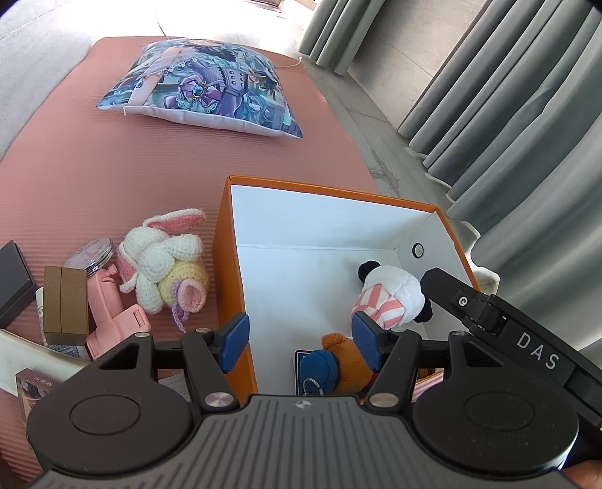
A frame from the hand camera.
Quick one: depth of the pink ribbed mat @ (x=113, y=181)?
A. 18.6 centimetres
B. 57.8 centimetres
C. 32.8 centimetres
C.
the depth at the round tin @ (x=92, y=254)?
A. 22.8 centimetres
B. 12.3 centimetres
A.
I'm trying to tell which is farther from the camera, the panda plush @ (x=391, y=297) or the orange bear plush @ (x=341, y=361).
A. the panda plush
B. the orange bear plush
A.
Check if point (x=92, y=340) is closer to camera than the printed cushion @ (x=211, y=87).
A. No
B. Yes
B.
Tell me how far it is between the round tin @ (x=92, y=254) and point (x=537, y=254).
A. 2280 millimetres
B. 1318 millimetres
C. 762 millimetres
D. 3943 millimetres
C.
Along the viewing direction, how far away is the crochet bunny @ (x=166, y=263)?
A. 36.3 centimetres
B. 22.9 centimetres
B.
